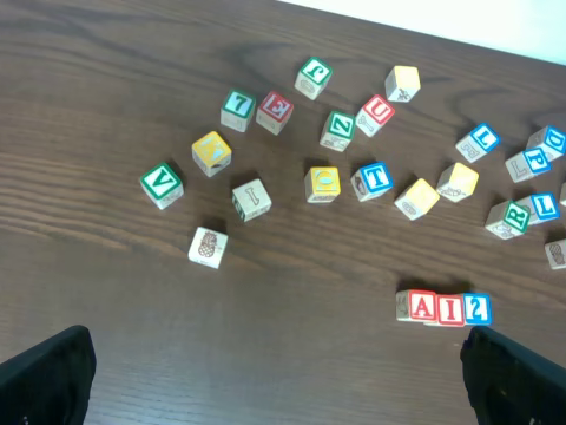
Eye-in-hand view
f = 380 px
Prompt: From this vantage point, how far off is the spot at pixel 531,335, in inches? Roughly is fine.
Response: 17 inches

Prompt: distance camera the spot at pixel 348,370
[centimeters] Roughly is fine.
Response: 38 centimeters

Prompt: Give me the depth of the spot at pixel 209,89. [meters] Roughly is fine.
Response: 0.44 meters

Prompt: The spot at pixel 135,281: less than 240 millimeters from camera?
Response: no

